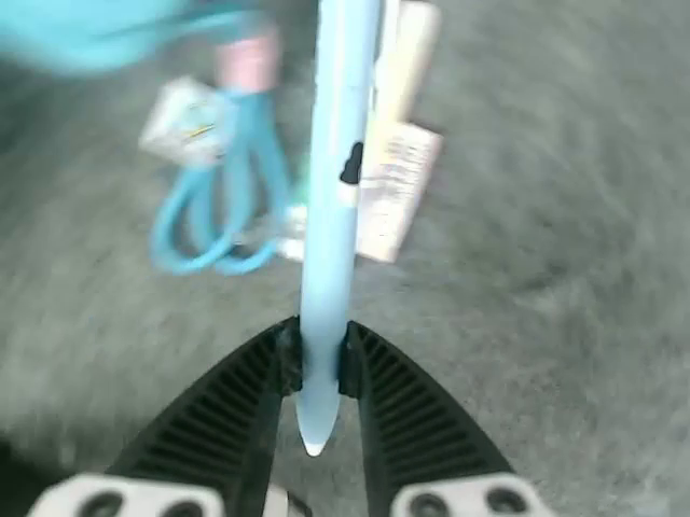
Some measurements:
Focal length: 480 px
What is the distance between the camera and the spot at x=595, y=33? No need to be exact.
8 in
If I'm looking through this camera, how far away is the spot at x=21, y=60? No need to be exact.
8 in
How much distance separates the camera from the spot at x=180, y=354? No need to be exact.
9 in
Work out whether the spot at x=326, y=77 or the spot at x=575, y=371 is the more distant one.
the spot at x=575, y=371
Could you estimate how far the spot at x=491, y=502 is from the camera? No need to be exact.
3 in
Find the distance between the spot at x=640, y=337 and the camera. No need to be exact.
10 in
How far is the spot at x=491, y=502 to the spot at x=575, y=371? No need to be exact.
8 in
